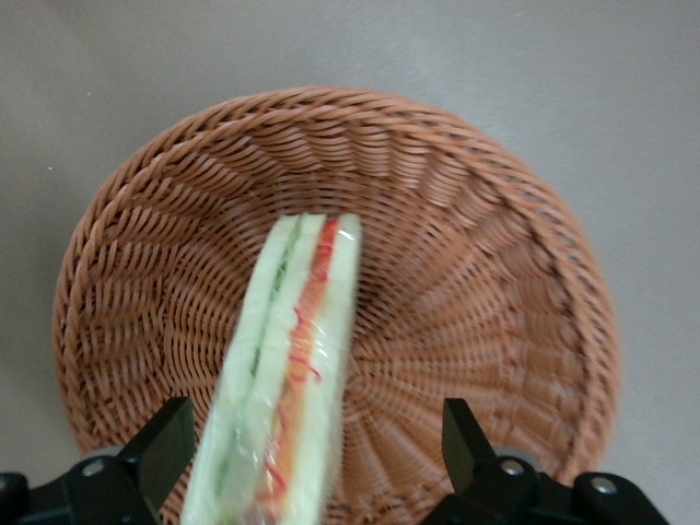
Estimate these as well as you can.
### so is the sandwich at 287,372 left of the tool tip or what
yes

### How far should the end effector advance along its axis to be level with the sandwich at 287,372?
Something like 1.4 centimetres.

